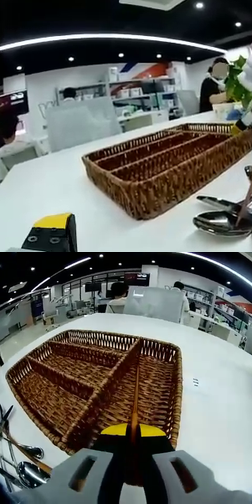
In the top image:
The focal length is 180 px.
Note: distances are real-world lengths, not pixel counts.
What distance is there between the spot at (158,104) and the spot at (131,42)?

1.85m

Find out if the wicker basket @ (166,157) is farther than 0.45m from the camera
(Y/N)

N

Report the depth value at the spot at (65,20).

2.65m

